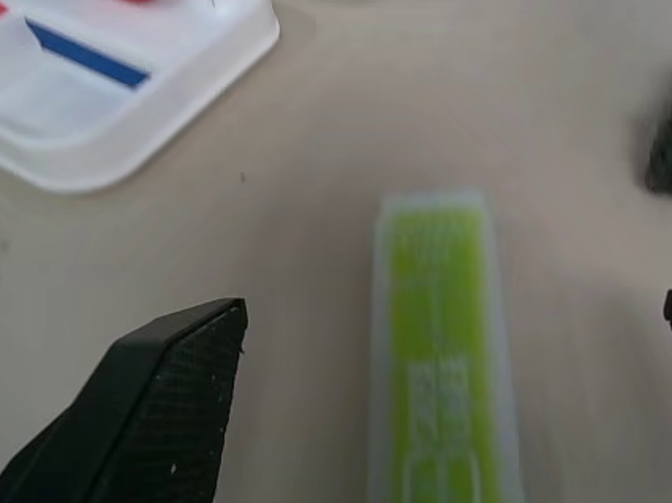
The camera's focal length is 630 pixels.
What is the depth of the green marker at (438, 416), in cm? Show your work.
Real span: about 2.3 cm
Edge pixels: (369, 416), (516, 416)
Span in the image = 516 - 369 = 147 px
Distance = focal length * real span / span in the image = 630 * 2.3 / 147 = 9.9 cm
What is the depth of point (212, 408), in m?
0.084
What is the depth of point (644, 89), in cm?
15.7
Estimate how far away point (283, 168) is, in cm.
14.9
